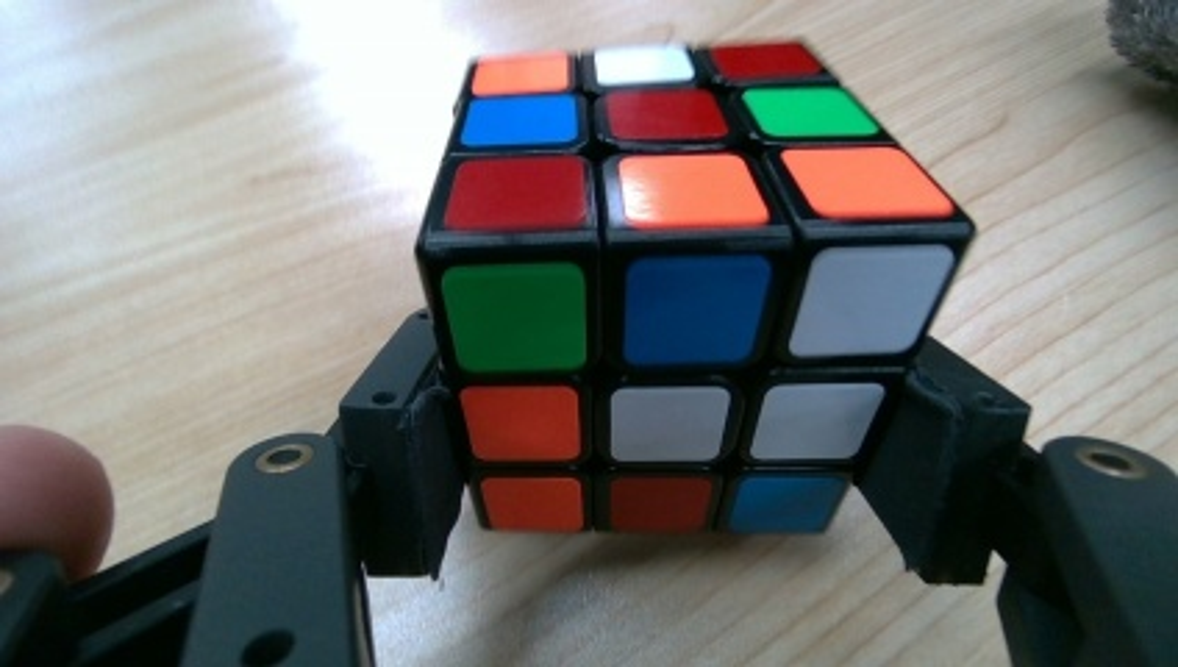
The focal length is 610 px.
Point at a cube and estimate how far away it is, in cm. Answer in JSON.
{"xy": [682, 293], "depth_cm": 6.3}
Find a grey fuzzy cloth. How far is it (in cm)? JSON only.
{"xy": [1146, 34], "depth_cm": 16.0}
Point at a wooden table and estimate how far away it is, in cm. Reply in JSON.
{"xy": [195, 237], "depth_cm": 15.6}
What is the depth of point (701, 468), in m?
0.081
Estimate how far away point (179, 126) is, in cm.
18.4
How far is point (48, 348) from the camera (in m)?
0.138
